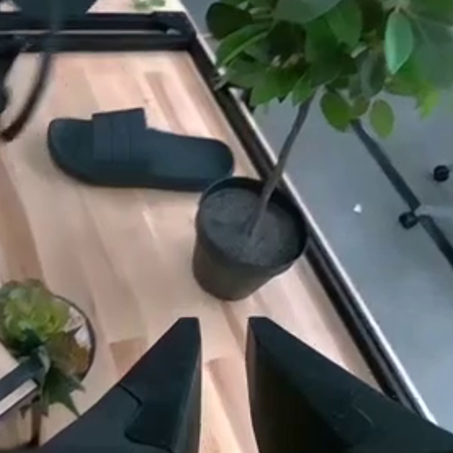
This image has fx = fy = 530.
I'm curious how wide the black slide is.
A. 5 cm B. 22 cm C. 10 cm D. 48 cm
C. 10 cm
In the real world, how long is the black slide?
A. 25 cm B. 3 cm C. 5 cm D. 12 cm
A. 25 cm
